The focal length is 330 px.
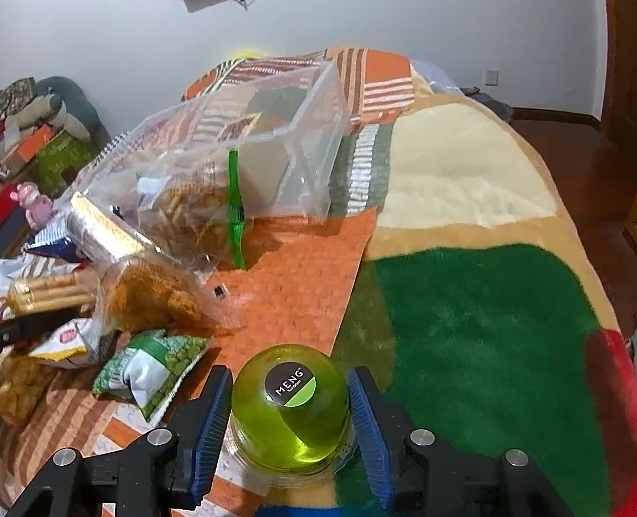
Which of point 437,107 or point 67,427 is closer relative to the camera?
point 67,427

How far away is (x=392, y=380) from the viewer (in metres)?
0.139

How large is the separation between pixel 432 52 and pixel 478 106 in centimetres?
143.9

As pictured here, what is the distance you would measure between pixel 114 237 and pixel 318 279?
6.25 inches

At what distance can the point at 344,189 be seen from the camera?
261 millimetres

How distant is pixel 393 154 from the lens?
0.266 metres

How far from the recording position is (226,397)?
0.100 metres

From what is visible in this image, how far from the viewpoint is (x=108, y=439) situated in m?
0.128

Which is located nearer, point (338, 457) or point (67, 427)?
point (338, 457)

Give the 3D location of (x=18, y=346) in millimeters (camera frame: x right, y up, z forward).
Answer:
(-210, -55, 151)

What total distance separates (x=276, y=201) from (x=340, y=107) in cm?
13.3

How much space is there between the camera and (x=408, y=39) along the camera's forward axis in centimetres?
130.7

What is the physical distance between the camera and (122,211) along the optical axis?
273 millimetres

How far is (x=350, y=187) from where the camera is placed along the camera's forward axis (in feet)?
0.856

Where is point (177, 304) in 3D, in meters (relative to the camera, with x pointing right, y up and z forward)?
(-0.080, -0.025, 0.172)

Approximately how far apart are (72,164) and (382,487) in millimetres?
1883

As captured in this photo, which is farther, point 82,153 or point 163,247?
point 82,153

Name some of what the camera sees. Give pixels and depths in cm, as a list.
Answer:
- green jar [291,411]: 9.8 cm
- bed [481,316]: 15.1 cm
